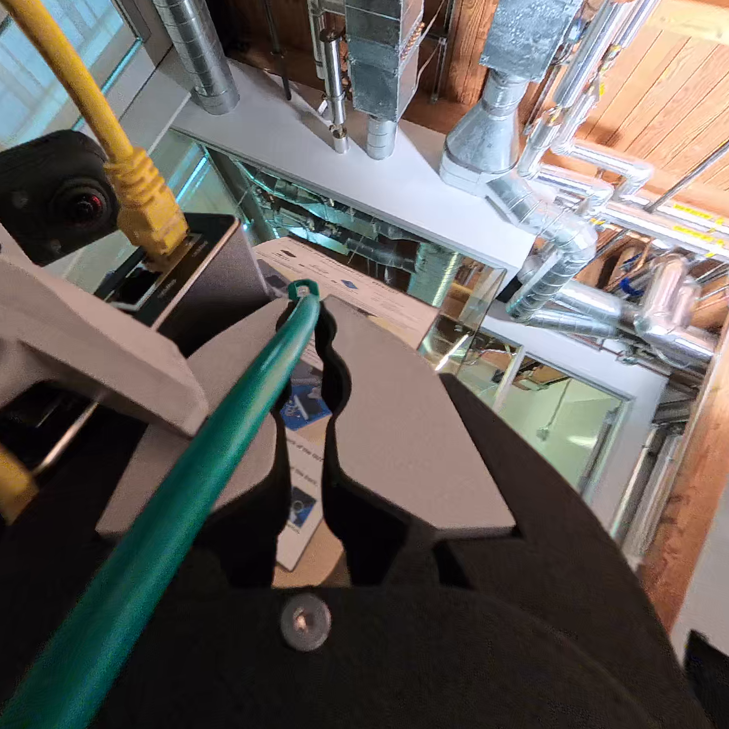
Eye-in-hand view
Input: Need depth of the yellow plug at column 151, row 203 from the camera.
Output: 3.8 in
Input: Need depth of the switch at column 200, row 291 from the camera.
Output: 4.2 in
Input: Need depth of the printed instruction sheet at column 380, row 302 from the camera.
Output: 24.2 in
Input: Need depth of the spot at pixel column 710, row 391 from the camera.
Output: 108.1 in
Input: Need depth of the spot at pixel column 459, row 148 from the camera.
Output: 104.1 in
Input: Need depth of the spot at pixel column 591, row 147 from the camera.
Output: 101.2 in
